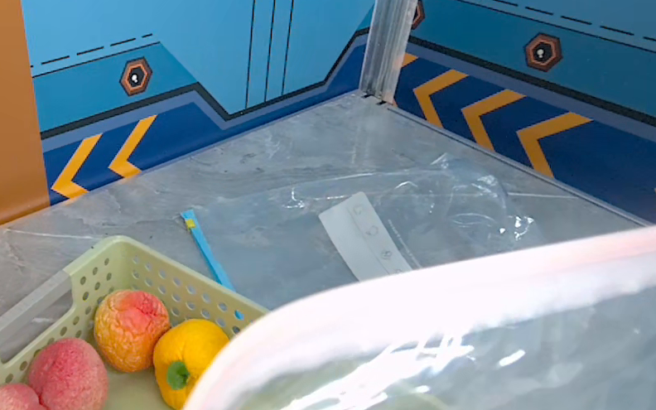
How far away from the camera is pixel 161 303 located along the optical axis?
17.42 inches

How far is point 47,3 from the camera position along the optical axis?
0.527 m

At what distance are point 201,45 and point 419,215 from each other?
330mm

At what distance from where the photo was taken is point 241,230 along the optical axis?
63.2 cm

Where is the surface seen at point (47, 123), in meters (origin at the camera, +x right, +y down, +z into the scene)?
(-0.318, -0.090, 0.584)

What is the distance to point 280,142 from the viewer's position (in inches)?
31.70

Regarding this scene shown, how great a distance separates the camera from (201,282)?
0.438 m

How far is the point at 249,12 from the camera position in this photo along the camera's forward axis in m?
0.757

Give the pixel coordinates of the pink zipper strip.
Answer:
(525, 272)

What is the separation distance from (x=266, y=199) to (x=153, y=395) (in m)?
0.303

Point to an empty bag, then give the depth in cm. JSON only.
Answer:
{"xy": [393, 211], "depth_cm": 70.8}

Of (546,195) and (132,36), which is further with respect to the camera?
(546,195)

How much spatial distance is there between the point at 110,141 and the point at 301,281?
295 mm

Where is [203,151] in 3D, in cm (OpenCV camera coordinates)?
(-17.1, -7.0, 75.5)

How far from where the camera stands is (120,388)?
42.8cm

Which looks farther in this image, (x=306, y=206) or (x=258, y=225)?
(x=306, y=206)

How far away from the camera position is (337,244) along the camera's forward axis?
635 millimetres

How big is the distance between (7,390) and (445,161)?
0.623 meters

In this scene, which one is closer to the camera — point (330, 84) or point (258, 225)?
point (258, 225)
